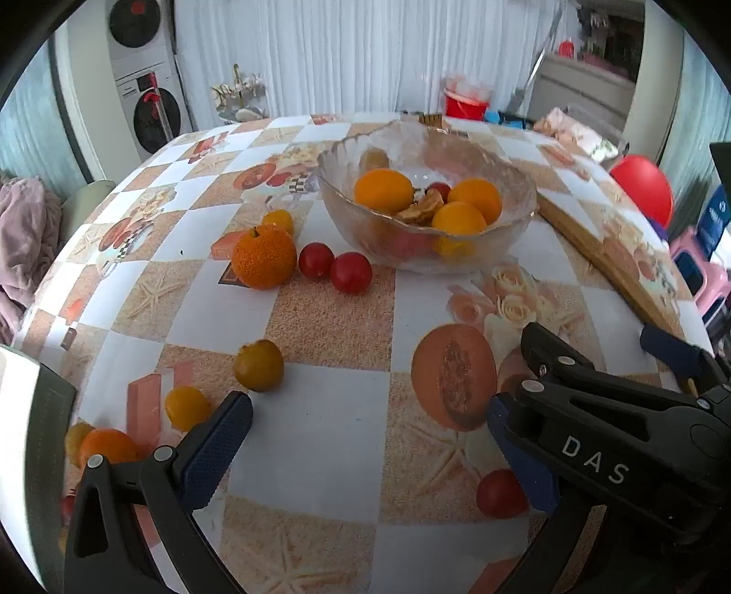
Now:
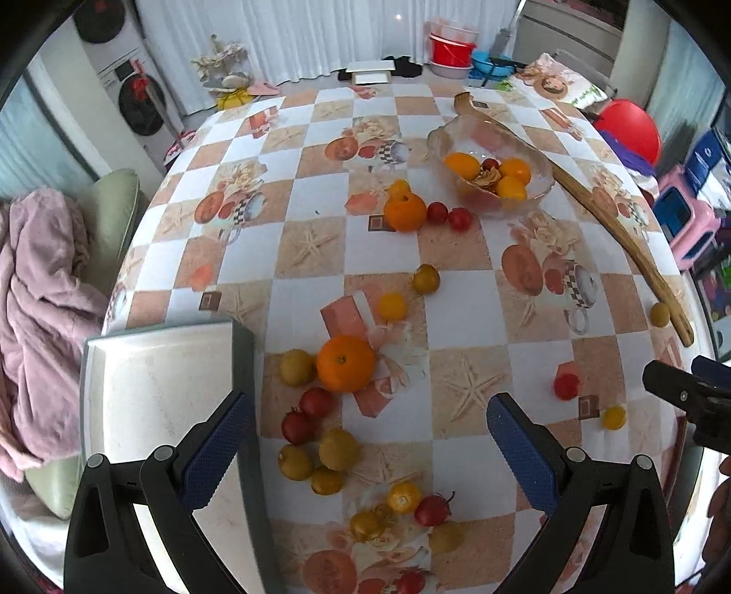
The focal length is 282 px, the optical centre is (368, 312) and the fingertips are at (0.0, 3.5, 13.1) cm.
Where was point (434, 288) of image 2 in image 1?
[268, 388]
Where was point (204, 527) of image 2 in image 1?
out of view
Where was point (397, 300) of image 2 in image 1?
[193, 397]
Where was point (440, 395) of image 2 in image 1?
[231, 565]
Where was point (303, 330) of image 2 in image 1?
[109, 403]
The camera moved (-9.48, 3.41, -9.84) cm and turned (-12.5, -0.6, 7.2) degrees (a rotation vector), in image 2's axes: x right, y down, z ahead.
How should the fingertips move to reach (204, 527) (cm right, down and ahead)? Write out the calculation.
Same point in image 1: out of view, so can't triangulate
Depth by eye ≈ 15.2 cm
Right of the camera ≈ -13.6 cm
Down from the camera ≈ 17.9 cm
From the fingertips = (right, down, depth) − fingertips = (-13.6, 17.9, 15.2) − (0.0, 3.5, 13.1) = (-13.6, 14.4, 2.1) cm
Would closing now pinch that exact spot? no
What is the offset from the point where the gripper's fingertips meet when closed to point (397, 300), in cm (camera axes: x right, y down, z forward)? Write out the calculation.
Same point in image 1: (193, 397)
Lens distortion: too large to triangulate
Depth by eye ≈ 20.5 cm
Right of the camera = (x − centre x) × depth ÷ focal length = (397 − 368) × 20.5 ÷ 282 = 2.1 cm
Down from the camera = (y − centre y) × depth ÷ focal length = (300 − 312) × 20.5 ÷ 282 = -0.9 cm
From the fingertips = (right, down, depth) − fingertips = (2.1, -0.9, 20.5) − (0.0, 3.5, 13.1) = (2.1, -4.4, 7.4) cm
Would closing now pinch that exact spot? no
